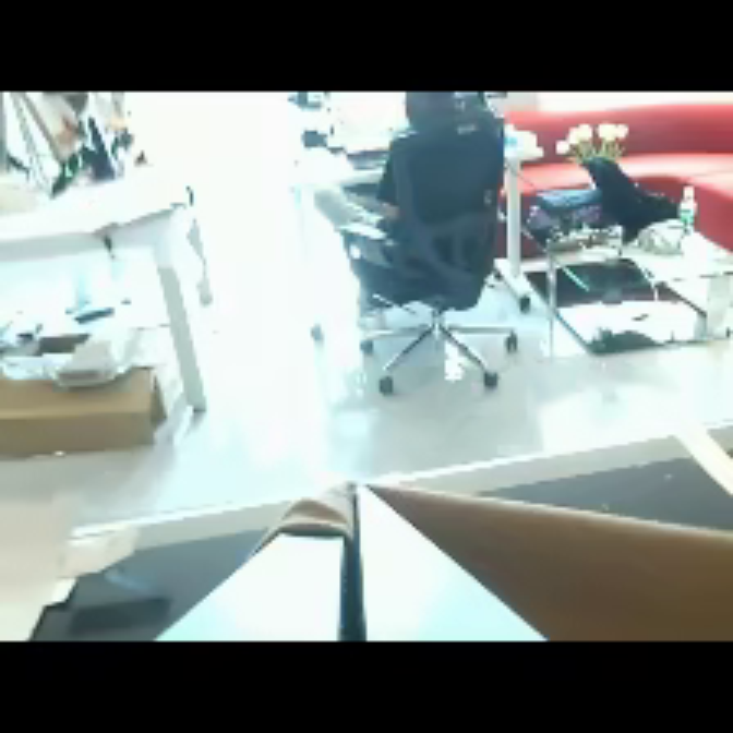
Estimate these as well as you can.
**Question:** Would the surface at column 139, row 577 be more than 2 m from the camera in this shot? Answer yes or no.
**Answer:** no

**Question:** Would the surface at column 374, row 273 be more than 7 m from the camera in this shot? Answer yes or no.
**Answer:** no

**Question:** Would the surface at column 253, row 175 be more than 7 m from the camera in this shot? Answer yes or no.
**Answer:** no

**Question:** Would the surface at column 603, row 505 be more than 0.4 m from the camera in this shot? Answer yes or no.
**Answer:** yes

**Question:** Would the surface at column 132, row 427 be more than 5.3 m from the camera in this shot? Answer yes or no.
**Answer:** no

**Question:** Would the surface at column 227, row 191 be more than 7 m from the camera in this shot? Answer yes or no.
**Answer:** no

